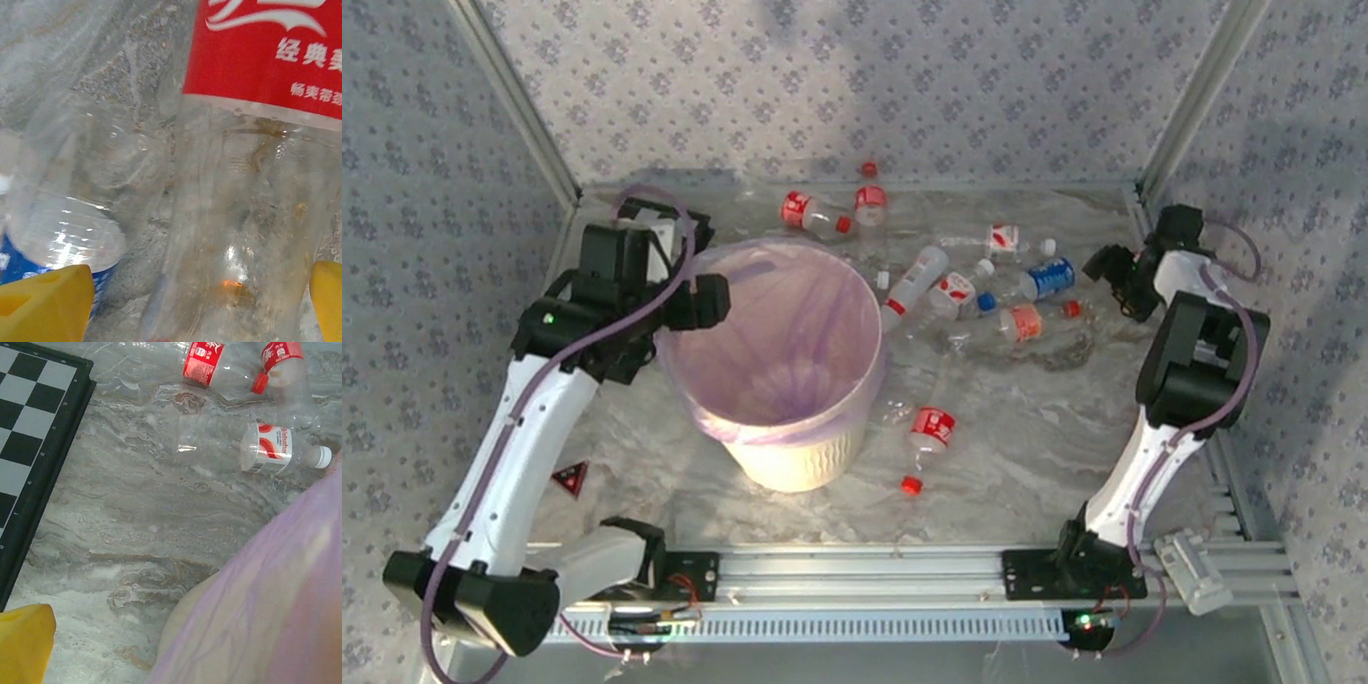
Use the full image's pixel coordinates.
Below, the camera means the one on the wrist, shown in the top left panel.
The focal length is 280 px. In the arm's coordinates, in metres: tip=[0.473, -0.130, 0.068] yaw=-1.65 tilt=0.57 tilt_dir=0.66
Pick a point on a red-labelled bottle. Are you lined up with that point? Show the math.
Red-labelled bottle: pixel (269, 179)
Where the gripper would land: (239, 239)
Error right in the image ≈ 0.016 m
Error up in the image ≈ 0.029 m
Image right, in the arm's axes = (cos(yaw), sin(yaw)) = (cos(-1.65), sin(-1.65)) = (-0.079, -0.997)
Image up, in the arm's axes = (-sin(yaw), cos(yaw)) = (0.997, -0.079)
Move = error right * image right + error up * image up = 0.016 * (-0.079, -0.997) + 0.029 * (0.997, -0.079) = (0.028, -0.018) m
Target = tip + move = (0.473, -0.130) + (0.028, -0.018) = (0.501, -0.148) m
Length of the move = sqrt(0.028^2 + (-0.018)^2) = 0.033 m
Lined up (within 0.02 m)? 0.033 >= 0.02, so no
